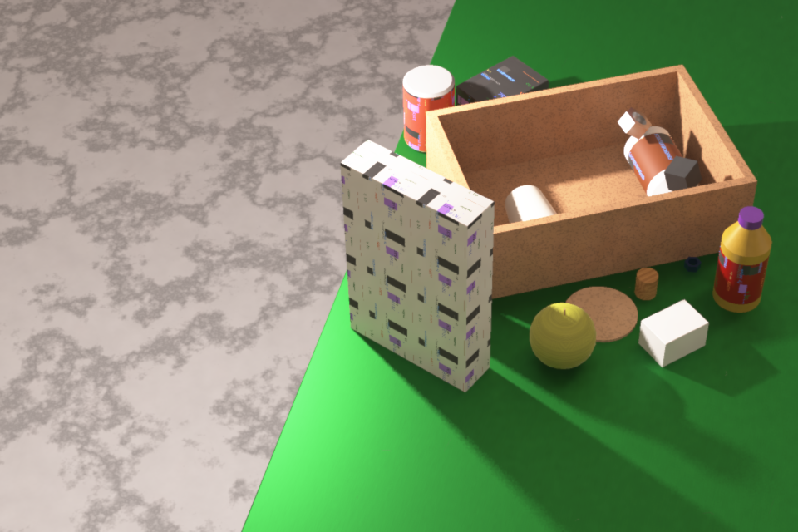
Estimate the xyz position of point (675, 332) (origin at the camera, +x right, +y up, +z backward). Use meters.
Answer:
(0.349, -0.083, -1.995)

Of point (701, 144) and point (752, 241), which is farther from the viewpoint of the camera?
point (701, 144)

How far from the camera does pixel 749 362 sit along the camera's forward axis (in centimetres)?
201.4

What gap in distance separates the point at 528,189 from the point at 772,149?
405 mm

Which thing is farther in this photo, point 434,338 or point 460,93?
point 460,93

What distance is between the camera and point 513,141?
7.415ft

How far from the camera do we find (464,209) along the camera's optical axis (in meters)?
1.81

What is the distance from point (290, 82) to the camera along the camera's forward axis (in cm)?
391.9

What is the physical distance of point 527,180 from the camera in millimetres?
2265

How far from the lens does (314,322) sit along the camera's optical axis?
334.0 centimetres

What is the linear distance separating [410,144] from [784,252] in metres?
0.56

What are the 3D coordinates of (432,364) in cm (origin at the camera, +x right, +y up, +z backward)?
(4.3, -12.4, -199.8)

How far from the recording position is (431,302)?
1920 mm

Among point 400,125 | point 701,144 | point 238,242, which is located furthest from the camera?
point 400,125

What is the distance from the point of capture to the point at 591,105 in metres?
2.25

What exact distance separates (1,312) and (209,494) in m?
0.69

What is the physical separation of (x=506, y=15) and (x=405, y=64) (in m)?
1.42
